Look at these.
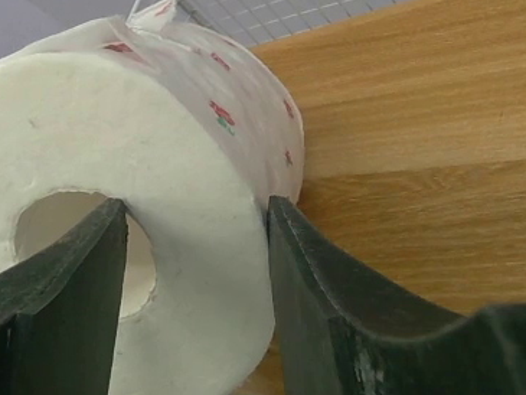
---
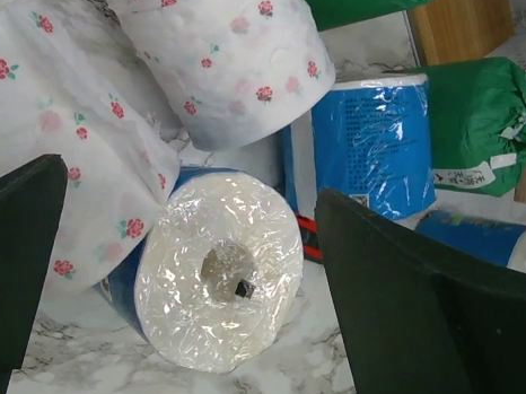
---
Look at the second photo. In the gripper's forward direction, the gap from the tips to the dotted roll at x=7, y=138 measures 3 centimetres.
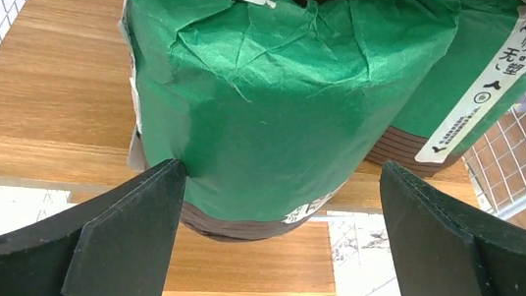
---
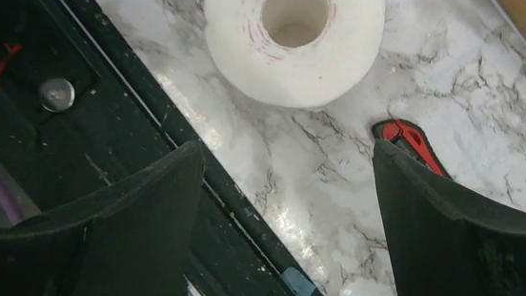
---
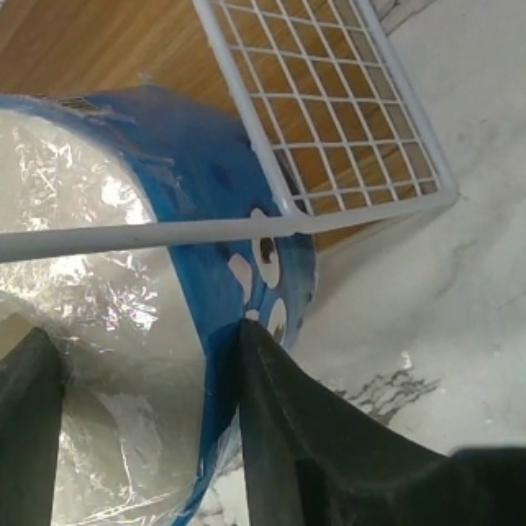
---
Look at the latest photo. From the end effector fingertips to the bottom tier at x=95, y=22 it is 18 centimetres.
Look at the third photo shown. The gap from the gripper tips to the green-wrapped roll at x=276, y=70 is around 6 centimetres.
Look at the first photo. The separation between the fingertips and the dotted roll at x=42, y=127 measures 4 centimetres.
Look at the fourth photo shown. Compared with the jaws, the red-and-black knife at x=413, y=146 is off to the right.
